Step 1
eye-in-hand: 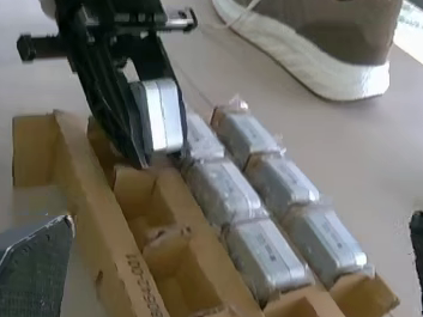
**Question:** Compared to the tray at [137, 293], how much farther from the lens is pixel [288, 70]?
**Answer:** 29.0 cm.

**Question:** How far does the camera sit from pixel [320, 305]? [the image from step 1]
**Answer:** 23.1 cm.

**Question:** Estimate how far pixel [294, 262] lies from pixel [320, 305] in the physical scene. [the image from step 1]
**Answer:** 2.5 cm.

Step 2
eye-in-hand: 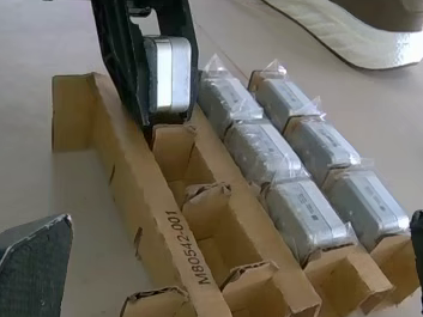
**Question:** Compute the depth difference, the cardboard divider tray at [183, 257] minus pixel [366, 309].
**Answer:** -3.5 cm.

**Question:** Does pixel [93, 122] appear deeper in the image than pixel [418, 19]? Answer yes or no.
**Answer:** No.

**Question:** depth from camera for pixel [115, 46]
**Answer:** 24.8 cm.

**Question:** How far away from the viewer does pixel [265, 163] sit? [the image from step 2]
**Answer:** 25.4 cm.

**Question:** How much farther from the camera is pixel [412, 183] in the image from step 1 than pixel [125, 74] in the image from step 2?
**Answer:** 15.7 cm.

